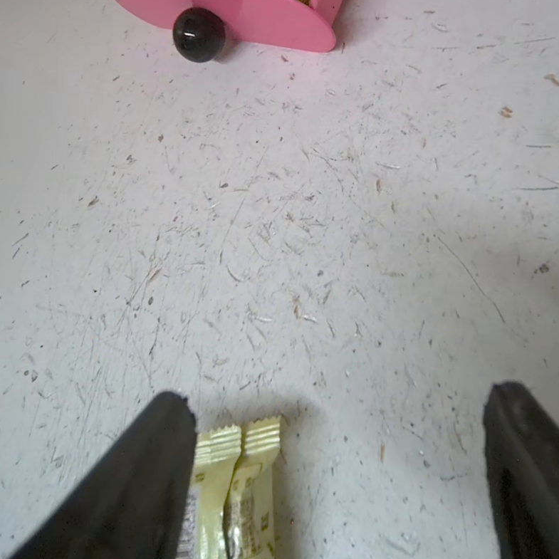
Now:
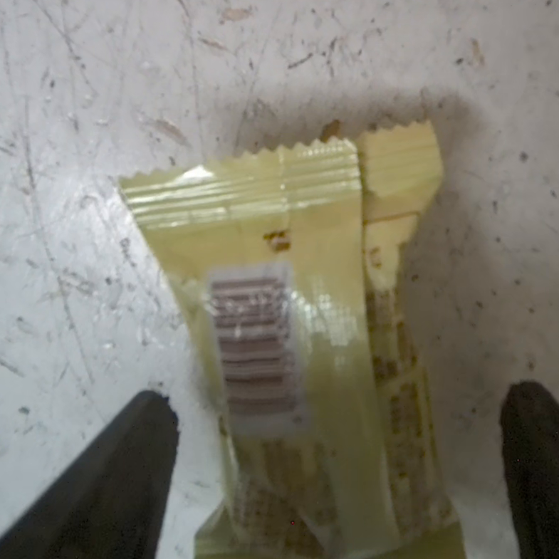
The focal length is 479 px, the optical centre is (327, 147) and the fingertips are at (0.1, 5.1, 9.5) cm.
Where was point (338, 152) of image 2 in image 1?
[234, 432]
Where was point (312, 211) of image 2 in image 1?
[219, 463]
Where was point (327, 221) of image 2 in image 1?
[222, 468]
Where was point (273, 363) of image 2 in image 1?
[186, 543]
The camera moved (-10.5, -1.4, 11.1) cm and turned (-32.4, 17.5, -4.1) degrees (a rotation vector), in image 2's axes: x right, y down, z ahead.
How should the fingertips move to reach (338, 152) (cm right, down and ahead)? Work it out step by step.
In image 1: (234, 432)
Lens distortion: small
Without the rotation = (234, 432) rotated by (32.4, -17.5, 4.1) degrees = (81, 132)
Shift in x = 81 − 338 = -257 px
Pixels from centre = 81 − 327 = -246 px
Depth = (focal length × move right − pixels from centre × move ahead) ÷ shift = (479 × (-10.5) − (-246) × 11.1) ÷ (-257) = (-5029.5 − (-2730.6)) ÷ (-257) = -2298.9 ÷ (-257) = 8.9 cm
Right of the camera = (x − centre x) × depth ÷ focal length = (338 − 327) × 8.9 ÷ 479 = 0.2 cm
Down from the camera = (y − centre y) × depth ÷ focal length = (152 − 147) × 8.9 ÷ 479 = 0.1 cm
Offset = (right, down, depth) − fingertips = (0.2, 0.1, 8.9) − (0.1, 5.1, 9.5) = (0.1, -5.0, -0.6) cm
Would the fingertips close on that exact spot? no
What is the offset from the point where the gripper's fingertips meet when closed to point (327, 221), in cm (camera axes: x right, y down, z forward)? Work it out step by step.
In image 1: (222, 468)
Lens distortion: small
Without the rotation = (222, 468) rotated by (32.4, -17.5, 4.1) degrees = (72, 161)
Shift in x = 72 − 327 = -255 px
Pixels from centre = 72 − 327 = -255 px
Depth = (focal length × move right − pixels from centre × move ahead) ÷ shift = (479 × (-10.5) − (-255) × 11.1) ÷ (-255) = (-5029.5 − (-2830.5)) ÷ (-255) = -2199 ÷ (-255) = 8.6 cm
Right of the camera = (x − centre x) × depth ÷ focal length = (327 − 327) × 8.6 ÷ 479 = 0.0 cm
Down from the camera = (y − centre y) × depth ÷ focal length = (221 − 147) × 8.6 ÷ 479 = 1.3 cm
Offset = (right, down, depth) − fingertips = (0.0, 1.3, 8.6) − (0.1, 5.1, 9.5) = (-0.1, -3.8, -0.9) cm
Would the fingertips close on that exact spot? no
